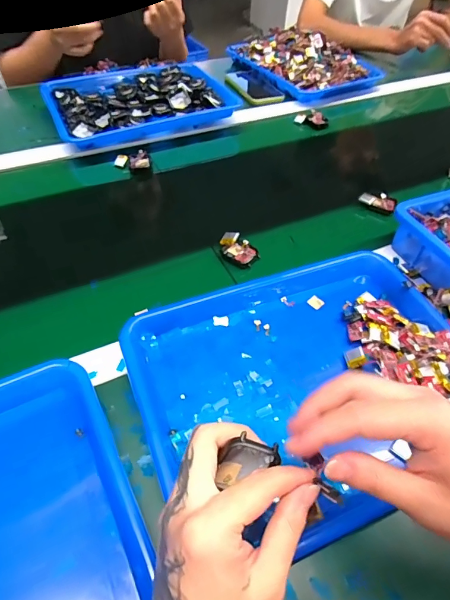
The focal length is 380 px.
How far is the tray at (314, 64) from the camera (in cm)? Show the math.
Opposite edges: (227, 49), (384, 76)
Real size ≈ 35.9 cm
Size in pixels = √((384 − 227)² + (76 − 49)²) = 159 px
Depth = focal length × real size / size in pixels = 380 × 35.9 / 159 = 85.8 cm
